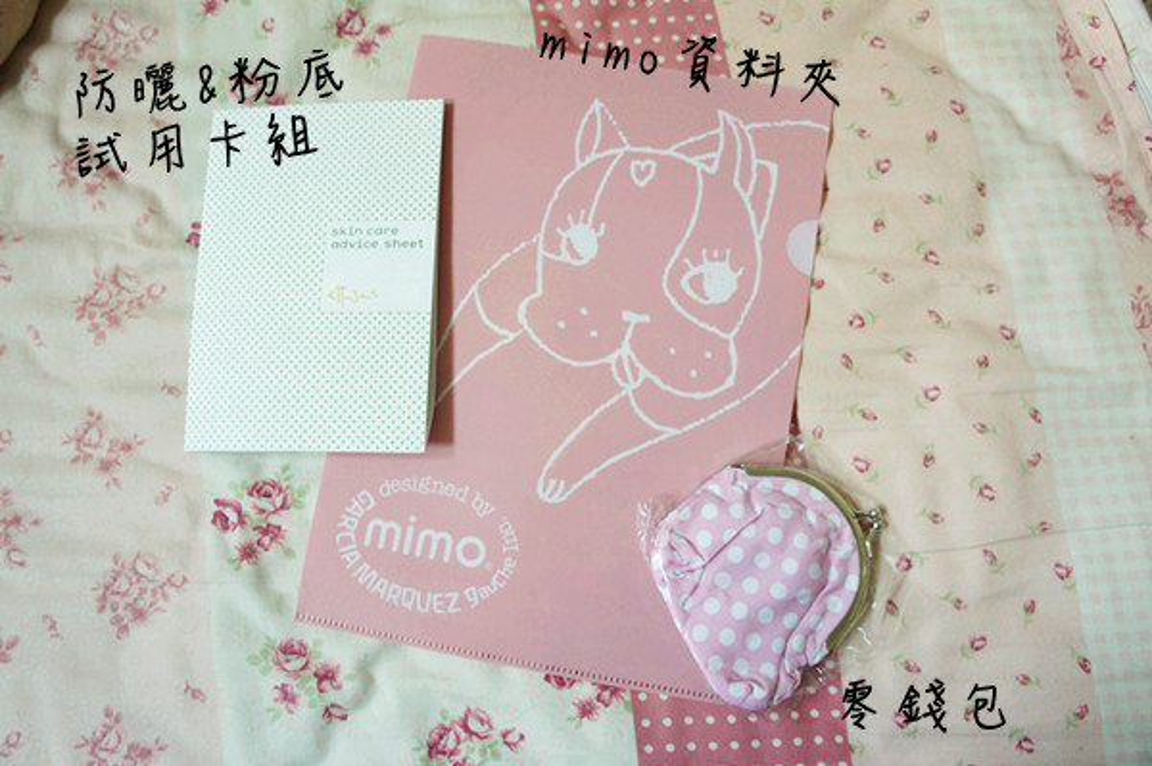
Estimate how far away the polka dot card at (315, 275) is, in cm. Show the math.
Edge pixels: (315, 103), (315, 452)
Real span ≈ 17.8 cm
Apparent span = 452 − 103 = 349 px
Focal length ≈ 860 px
Depth = focal length × real span ÷ apparent span = 860 × 17.8 ÷ 349 = 43.9 cm
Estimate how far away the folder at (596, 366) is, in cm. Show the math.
Edge pixels: (638, 74), (509, 666)
Real span ≈ 30.3 cm
Apparent span = √((638 − 509)² + (666 − 74)²) = 606 px
Depth = focal length × real span ÷ apparent span = 860 × 30.3 ÷ 606 = 43.0 cm
